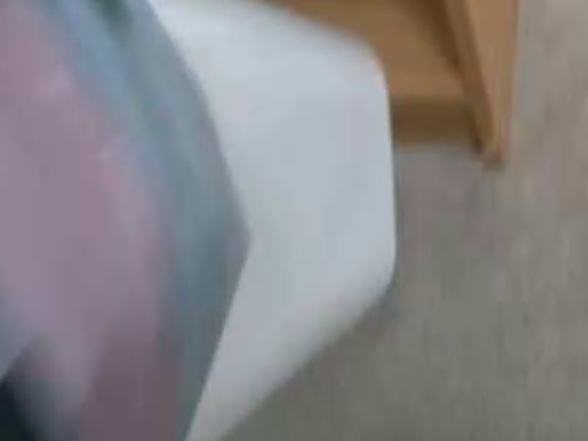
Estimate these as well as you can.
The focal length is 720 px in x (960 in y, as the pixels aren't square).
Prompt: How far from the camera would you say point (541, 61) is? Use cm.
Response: 52.1 centimetres.

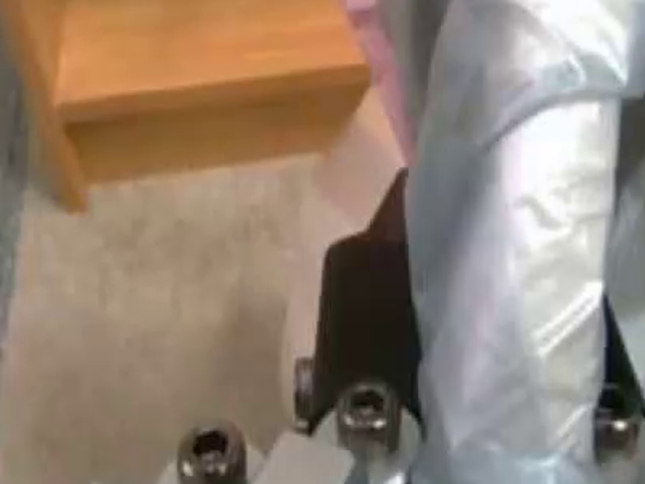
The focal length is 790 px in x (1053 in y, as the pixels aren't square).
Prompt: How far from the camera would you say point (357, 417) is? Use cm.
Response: 10.6 centimetres.

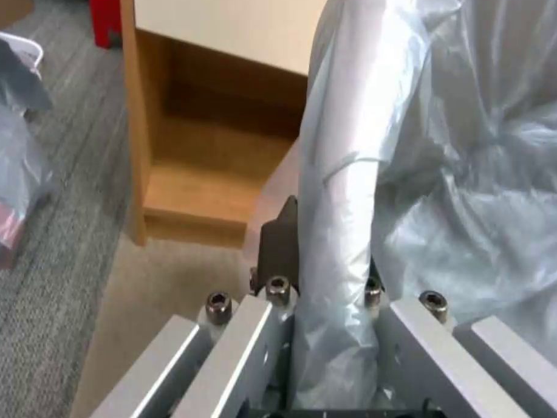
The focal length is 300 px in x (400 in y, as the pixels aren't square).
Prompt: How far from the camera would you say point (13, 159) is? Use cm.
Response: 39.2 centimetres.

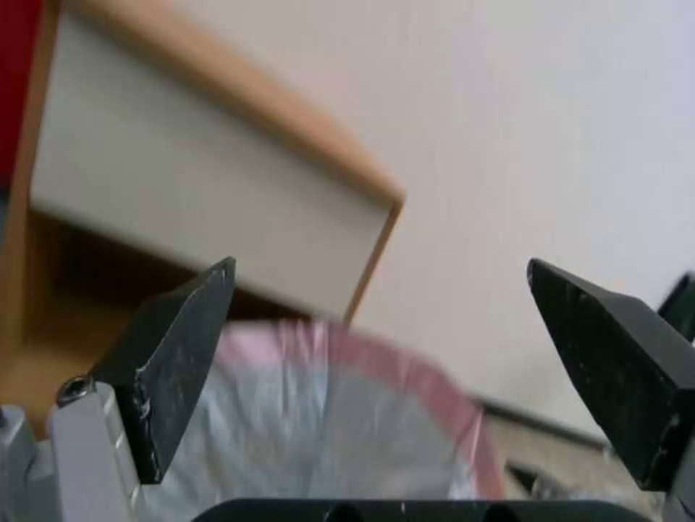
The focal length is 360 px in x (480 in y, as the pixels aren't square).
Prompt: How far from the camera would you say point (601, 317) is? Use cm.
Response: 8.7 centimetres.

